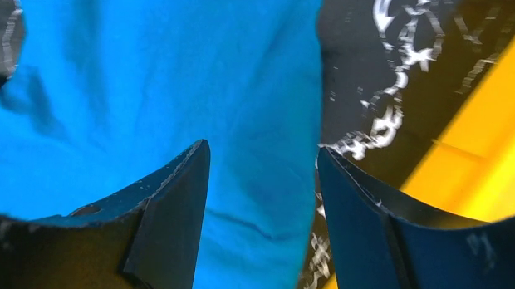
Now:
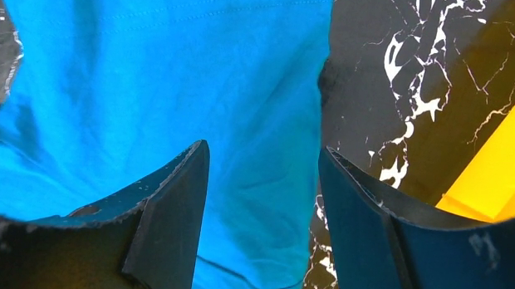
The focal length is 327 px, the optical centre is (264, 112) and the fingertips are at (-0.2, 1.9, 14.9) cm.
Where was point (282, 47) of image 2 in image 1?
[276, 1]
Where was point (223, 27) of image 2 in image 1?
out of view
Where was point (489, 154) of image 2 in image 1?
[478, 101]
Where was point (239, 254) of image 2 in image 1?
[249, 203]
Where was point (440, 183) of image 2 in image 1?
[431, 132]
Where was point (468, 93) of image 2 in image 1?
[457, 43]
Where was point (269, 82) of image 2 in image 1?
[265, 36]
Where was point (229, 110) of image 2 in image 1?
[228, 66]
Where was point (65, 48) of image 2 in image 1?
[65, 15]
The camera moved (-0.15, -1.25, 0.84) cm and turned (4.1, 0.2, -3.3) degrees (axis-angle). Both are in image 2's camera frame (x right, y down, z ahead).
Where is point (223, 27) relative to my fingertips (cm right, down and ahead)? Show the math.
In image 1: out of view, so can't triangulate
Estimated depth ≈ 17.5 cm
Right of the camera = (x - centre x) · depth / focal length = (223 - 264) · 17.5 / 327 = -2.2 cm
Down from the camera = (y - centre y) · depth / focal length = (27 - 112) · 17.5 / 327 = -4.5 cm
From the fingertips = (right, down, depth) - fingertips = (-2.2, -4.5, 17.5) - (-0.2, 1.9, 14.9) = (-2.0, -6.4, 2.6) cm
Would the fingertips close on that exact spot? no
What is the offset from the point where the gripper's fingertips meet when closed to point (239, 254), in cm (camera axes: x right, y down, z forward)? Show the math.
In image 1: (249, 203)
Lens distortion: small
Corrected for the turn = (249, 203) rotated by (-4.1, -0.2, 3.3) degrees = (241, 228)
Disparity in y = 228 - 254 = -26 px
Pixels from centre = 228 - 112 = 116 px
Depth = (focal length · move down - pixels from centre · move ahead) / disparity = (327 · (-1.25) - 116 · 0.84) / (-26) = (-408.75 - 97.44) / (-26) = -506.19 / (-26) = 19.5 cm
Right of the camera = (x - centre x) · depth / focal length = (239 - 264) · 19.5 / 327 = -1.5 cm
Down from the camera = (y - centre y) · depth / focal length = (254 - 112) · 19.5 / 327 = 8.5 cm
From the fingertips = (right, down, depth) - fingertips = (-1.5, 8.5, 19.5) - (-0.2, 1.9, 14.9) = (-1.3, 6.6, 4.6) cm
Would the fingertips close on that exact spot? no
